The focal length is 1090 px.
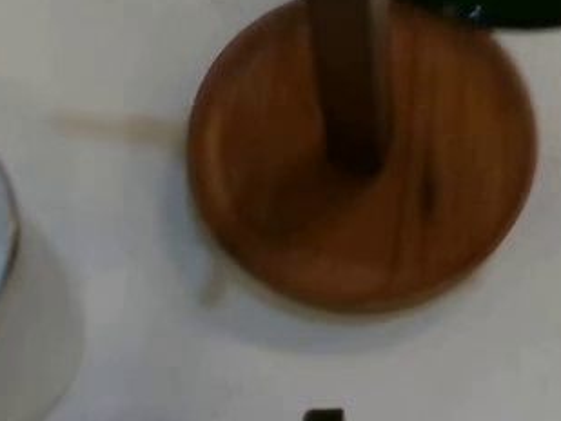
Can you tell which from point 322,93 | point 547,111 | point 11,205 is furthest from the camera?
point 547,111

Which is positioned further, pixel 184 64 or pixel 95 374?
pixel 184 64

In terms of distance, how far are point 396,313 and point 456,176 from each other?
0.065 m

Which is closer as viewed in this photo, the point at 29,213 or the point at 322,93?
the point at 322,93

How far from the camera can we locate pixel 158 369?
44.9 centimetres

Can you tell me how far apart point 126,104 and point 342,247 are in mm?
124

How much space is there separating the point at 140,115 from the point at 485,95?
0.505ft

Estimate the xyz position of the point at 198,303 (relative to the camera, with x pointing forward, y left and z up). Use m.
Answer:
(0.459, 0.034, -0.039)

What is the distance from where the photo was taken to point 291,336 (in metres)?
0.447

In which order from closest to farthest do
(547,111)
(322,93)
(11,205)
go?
1. (11,205)
2. (322,93)
3. (547,111)

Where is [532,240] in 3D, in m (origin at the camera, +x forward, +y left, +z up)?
(0.451, -0.105, -0.012)

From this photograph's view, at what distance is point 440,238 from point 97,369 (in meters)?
0.149

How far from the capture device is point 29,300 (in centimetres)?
40.3

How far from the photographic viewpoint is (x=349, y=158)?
0.464m

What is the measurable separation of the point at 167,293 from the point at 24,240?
0.068 m

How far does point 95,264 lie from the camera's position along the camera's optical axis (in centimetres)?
47.3

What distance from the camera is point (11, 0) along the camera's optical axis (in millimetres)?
537

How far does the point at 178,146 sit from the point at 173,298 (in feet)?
0.236

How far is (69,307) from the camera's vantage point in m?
0.452

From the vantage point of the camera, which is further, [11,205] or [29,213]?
[29,213]

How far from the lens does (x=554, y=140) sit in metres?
0.469

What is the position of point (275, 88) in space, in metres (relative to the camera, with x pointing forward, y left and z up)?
(0.488, 0.002, 0.054)

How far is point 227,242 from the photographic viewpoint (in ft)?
1.514
